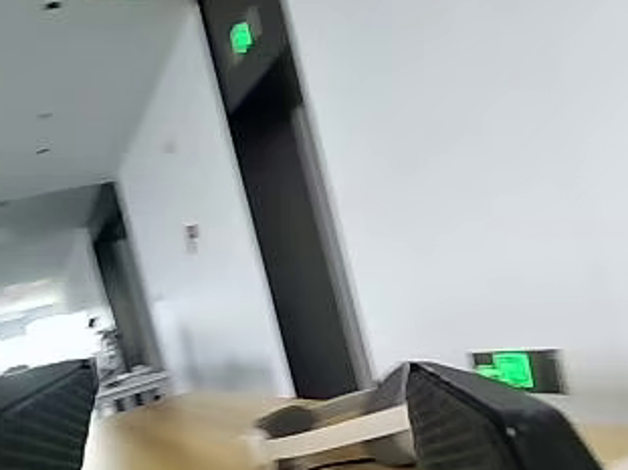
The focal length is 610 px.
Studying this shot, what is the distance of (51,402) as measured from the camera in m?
0.077

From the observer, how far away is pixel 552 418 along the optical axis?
7.1cm

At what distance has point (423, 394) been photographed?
0.092m

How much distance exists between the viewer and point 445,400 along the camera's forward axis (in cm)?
8.3

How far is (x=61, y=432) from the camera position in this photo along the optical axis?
80mm
